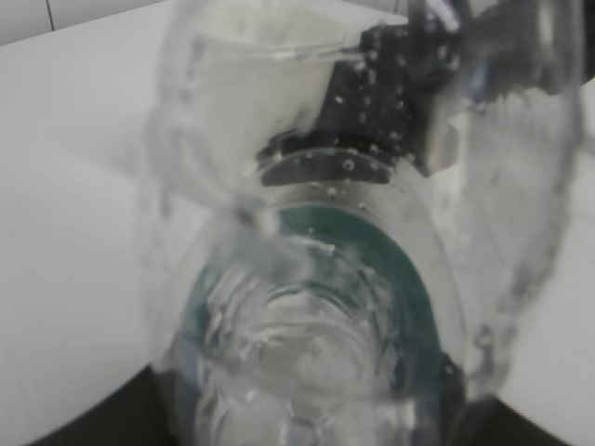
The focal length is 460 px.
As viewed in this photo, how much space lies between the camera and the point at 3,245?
22.3cm

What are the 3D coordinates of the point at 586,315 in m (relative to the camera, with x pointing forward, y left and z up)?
(0.215, -0.135, -0.050)

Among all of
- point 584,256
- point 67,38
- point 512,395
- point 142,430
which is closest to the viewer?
point 142,430

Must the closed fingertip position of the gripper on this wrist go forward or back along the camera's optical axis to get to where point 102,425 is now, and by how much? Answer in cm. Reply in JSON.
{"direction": "back", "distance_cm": 5.0}

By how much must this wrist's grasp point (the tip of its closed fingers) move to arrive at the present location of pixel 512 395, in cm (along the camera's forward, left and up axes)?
(6.0, -8.1, -3.8)

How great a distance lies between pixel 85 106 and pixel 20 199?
10.8 cm

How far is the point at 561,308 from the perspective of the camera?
217 millimetres

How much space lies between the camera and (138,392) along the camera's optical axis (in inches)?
3.14

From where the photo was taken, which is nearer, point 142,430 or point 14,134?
point 142,430

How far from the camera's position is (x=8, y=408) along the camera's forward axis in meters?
0.161

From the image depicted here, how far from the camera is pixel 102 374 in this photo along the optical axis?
0.177 m

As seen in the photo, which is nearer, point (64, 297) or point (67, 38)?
point (64, 297)

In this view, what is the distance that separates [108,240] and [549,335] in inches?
8.44

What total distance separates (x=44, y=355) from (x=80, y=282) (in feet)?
0.131

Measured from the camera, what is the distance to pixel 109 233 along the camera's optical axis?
23.8cm

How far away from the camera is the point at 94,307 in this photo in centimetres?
20.2

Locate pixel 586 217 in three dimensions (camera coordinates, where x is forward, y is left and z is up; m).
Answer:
(0.273, -0.171, -0.006)

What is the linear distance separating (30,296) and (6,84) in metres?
0.226

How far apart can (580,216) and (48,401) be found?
286 mm

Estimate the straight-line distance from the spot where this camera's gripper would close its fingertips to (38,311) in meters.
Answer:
0.136

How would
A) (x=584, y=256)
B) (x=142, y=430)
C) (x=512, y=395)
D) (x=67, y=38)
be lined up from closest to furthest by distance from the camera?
(x=142, y=430)
(x=512, y=395)
(x=584, y=256)
(x=67, y=38)

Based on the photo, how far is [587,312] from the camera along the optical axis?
21.7 cm

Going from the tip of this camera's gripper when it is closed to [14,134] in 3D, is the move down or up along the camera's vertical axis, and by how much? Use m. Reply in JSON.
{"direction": "up", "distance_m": 0.084}

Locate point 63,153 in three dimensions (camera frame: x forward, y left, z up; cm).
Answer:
(29.0, 14.7, 3.4)

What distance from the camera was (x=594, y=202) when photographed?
285 millimetres

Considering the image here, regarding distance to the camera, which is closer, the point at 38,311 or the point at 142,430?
the point at 142,430
